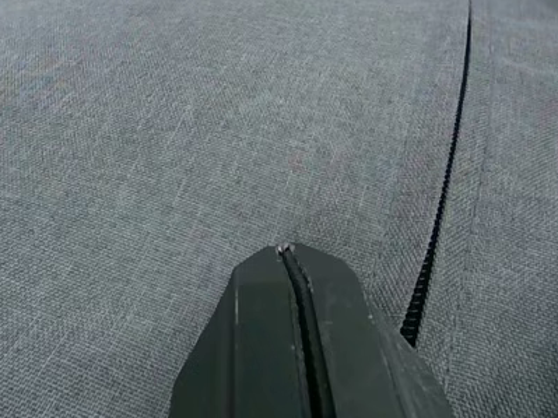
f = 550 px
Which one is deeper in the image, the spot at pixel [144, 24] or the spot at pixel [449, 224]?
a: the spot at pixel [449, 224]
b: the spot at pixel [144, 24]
b
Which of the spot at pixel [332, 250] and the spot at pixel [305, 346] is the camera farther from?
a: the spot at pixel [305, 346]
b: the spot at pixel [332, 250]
b
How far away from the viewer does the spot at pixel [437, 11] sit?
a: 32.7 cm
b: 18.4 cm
b
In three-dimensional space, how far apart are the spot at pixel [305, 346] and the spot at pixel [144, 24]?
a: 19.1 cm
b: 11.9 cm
b
